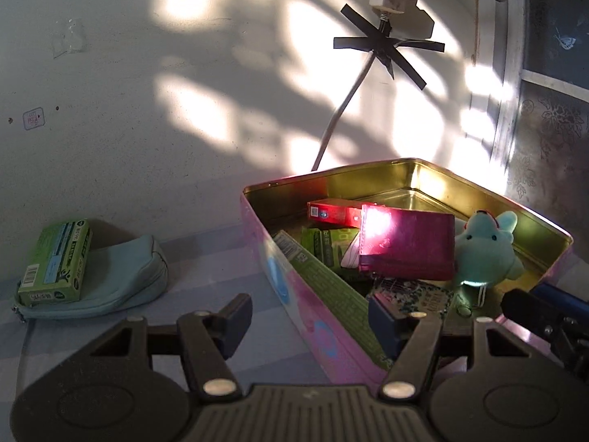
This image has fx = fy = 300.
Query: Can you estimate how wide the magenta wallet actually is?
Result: 2.7 inches
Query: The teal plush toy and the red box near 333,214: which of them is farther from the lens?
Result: The red box
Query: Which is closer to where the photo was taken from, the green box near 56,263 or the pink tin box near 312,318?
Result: The pink tin box
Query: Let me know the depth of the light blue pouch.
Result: 11.0 inches
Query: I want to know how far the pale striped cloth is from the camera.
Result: 12.7 inches
